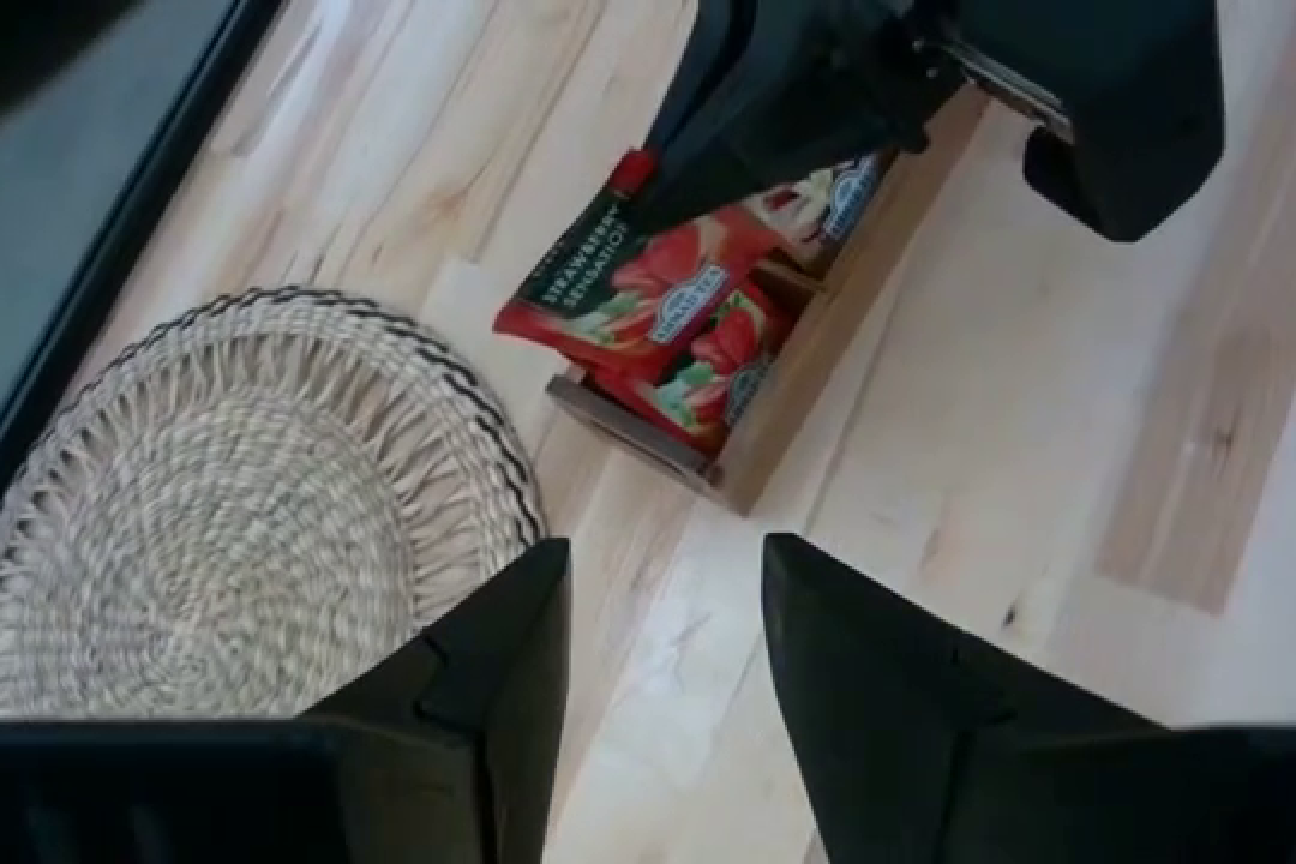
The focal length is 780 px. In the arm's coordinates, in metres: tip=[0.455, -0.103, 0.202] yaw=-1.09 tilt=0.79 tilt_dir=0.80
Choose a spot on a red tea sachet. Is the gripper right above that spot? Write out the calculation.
Red tea sachet: at (675, 325)
Where the gripper would land: (791, 684)
Error right in the picture ≈ -0.023 m
Error up in the picture ≈ 0.112 m
Picture right, in the arm's axes = (cos(yaw), sin(yaw)) = (cos(-1.09), sin(-1.09)) = (0.462, -0.887)
Picture up, in the arm's axes = (-sin(yaw), cos(yaw)) = (0.887, 0.462)
Move = error right * picture right + error up * picture up = -0.023 * (0.462, -0.887) + 0.112 * (0.887, 0.462) = (0.089, 0.072) m
Goal = tip + move = (0.455, -0.103) + (0.089, 0.072) = (0.544, -0.031) m
Distance to move = sqrt(0.089^2 + 0.072^2) = 0.114 m
Lined up (within 0.02 m)? 0.114 >= 0.02, so no
